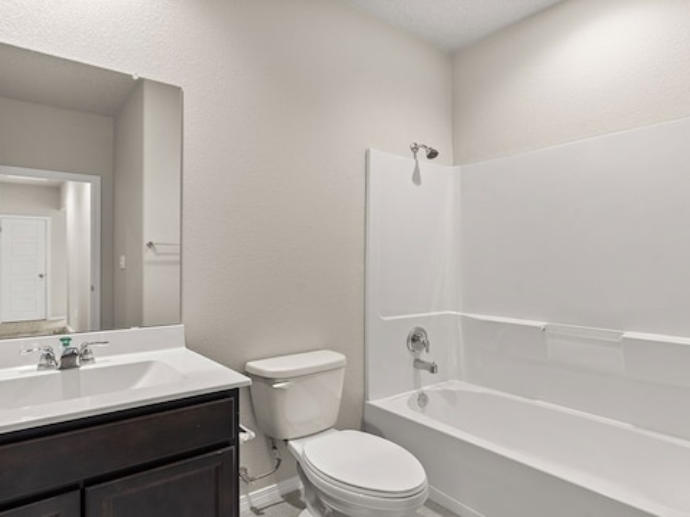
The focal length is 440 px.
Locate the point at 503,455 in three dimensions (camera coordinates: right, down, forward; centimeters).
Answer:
(66, 83, 187)

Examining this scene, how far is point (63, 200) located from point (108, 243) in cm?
22

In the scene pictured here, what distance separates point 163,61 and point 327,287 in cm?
131

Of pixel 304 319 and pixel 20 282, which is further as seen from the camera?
pixel 304 319

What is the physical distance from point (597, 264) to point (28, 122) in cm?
258

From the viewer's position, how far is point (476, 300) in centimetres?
281

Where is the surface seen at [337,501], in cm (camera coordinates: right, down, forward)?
(-3, 90, 160)

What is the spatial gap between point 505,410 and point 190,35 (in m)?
2.51

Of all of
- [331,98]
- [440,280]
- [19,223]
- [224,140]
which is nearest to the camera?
[19,223]

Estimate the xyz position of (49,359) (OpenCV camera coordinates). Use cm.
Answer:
(-99, 34, 140)

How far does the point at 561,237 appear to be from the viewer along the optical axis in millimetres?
2442

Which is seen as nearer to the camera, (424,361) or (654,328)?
(654,328)

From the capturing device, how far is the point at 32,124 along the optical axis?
4.83 feet

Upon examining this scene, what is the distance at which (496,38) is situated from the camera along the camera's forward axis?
2.78 meters

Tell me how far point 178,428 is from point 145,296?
0.68 m

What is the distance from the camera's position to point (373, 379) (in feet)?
8.20

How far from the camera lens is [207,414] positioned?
4.15 feet

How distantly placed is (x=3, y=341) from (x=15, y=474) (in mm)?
637

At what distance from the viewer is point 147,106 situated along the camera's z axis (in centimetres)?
171

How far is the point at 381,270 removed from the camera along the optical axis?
2.55m

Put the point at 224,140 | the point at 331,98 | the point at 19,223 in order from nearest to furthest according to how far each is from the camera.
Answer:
1. the point at 19,223
2. the point at 224,140
3. the point at 331,98

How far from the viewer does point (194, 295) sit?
5.99ft

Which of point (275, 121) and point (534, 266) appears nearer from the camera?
point (275, 121)
